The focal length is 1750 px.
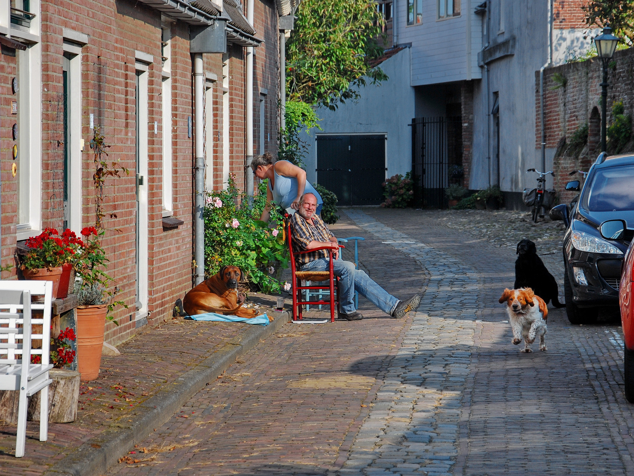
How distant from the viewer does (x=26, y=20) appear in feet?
42.8

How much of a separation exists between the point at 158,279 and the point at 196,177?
2.80 m

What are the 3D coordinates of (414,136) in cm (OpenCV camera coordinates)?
(372, -384, 6634)

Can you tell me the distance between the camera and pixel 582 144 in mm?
46107

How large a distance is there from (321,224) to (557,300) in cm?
302

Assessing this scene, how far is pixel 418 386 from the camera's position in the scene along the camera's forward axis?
13.7 m

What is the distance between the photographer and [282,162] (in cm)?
2248

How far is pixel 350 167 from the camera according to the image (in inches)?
2638

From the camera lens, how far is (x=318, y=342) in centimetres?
1816

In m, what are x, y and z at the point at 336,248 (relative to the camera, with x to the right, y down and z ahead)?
(0.23, 0.13, 20.58)

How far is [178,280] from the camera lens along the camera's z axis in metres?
20.8

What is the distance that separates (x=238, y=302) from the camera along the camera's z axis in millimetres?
19932

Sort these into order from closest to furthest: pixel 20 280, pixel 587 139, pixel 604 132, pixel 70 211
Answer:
pixel 20 280 → pixel 70 211 → pixel 604 132 → pixel 587 139

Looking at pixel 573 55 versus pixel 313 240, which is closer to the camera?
pixel 313 240

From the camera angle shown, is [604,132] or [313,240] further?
[604,132]

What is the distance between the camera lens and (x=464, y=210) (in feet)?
197

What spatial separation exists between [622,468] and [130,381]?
494 cm

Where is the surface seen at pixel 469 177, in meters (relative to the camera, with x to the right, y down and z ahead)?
(5.60, -2.21, 64.35)

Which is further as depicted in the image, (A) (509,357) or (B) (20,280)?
(A) (509,357)

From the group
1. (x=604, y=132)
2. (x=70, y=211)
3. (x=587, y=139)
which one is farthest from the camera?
(x=587, y=139)

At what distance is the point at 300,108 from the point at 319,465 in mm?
34127

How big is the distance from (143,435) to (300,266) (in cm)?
981

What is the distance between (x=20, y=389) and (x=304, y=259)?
1183 cm
